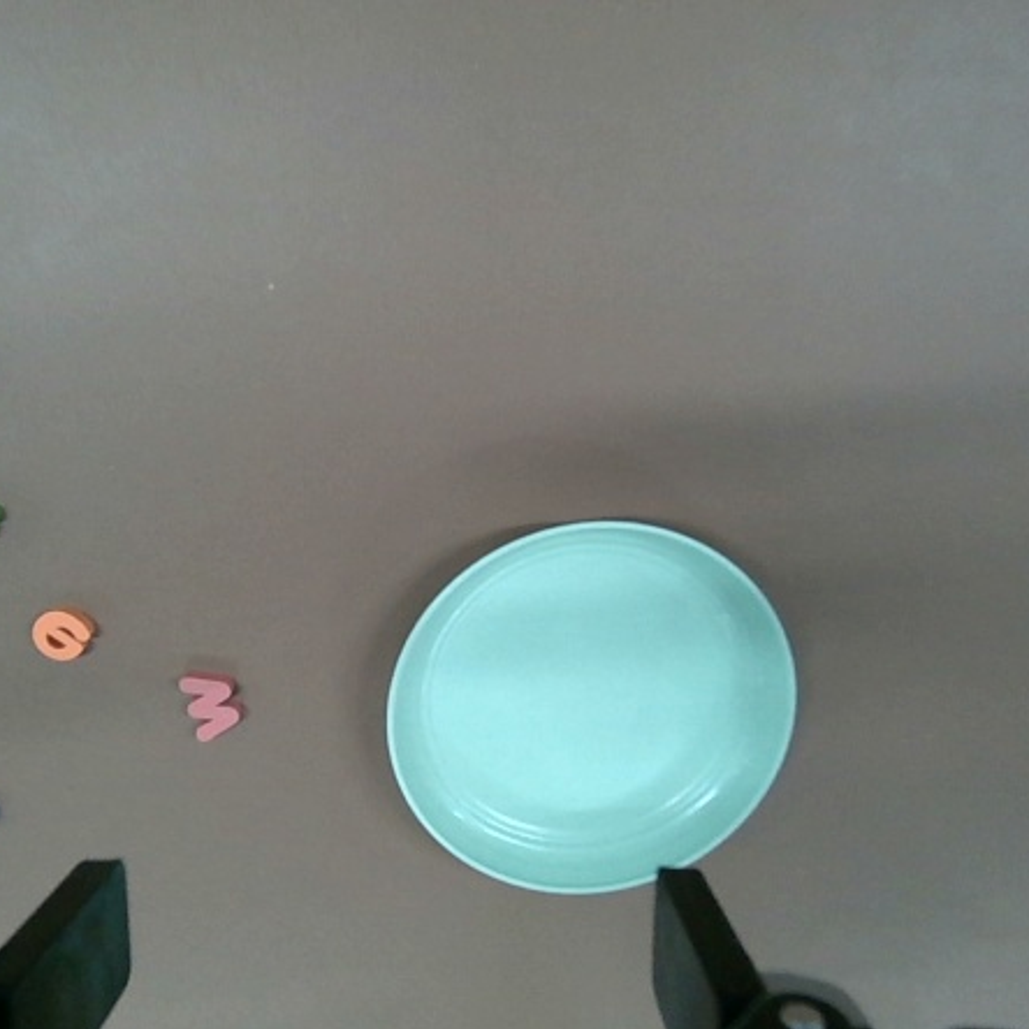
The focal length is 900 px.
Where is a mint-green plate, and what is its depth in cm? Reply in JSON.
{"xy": [594, 689], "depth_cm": 45.2}
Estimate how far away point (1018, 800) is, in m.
0.483
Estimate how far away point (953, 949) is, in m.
0.512
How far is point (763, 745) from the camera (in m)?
0.449
